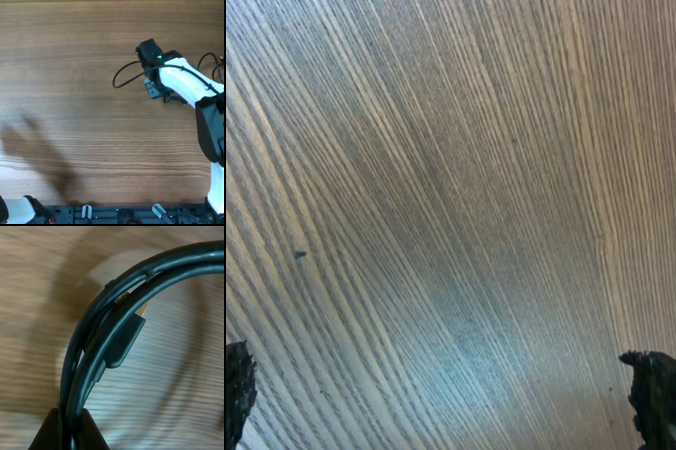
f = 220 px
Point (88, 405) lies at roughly 4 inches from the camera.
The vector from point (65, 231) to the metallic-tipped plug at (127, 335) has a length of 2 inches.
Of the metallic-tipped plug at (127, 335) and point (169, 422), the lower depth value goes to the metallic-tipped plug at (127, 335).
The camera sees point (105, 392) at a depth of 5 inches.
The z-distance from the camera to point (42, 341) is 4 inches.
